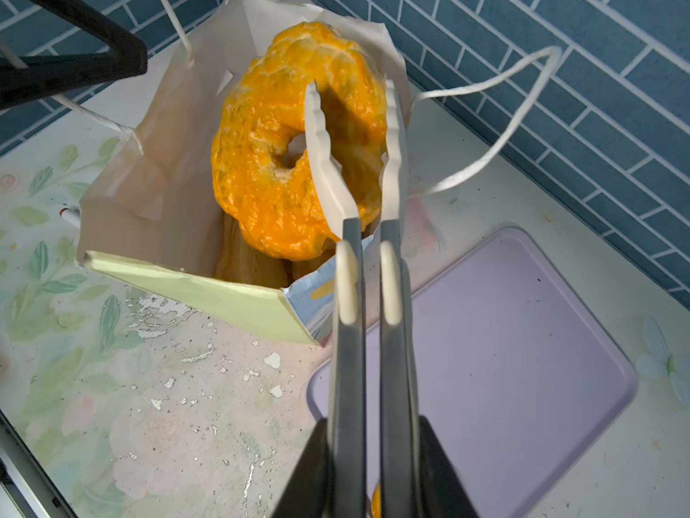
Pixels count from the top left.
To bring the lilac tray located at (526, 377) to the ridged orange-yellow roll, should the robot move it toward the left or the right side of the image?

left

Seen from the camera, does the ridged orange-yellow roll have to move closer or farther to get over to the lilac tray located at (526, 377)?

farther

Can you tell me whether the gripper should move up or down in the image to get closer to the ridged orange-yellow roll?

up

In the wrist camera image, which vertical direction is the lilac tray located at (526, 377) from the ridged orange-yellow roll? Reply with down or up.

down

